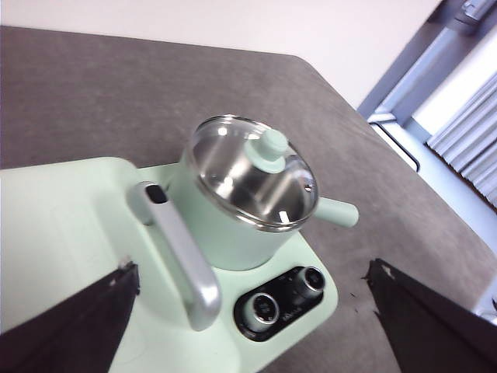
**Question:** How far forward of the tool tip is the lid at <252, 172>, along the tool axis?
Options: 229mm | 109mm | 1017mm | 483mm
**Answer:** 229mm

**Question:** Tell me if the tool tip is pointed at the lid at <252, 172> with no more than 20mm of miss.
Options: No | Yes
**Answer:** No

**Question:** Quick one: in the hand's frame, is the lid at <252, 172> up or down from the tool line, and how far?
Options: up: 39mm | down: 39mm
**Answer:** down: 39mm

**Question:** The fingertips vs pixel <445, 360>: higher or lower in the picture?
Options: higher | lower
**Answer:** higher

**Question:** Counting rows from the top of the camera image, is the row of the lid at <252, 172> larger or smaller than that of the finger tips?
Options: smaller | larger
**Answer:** smaller

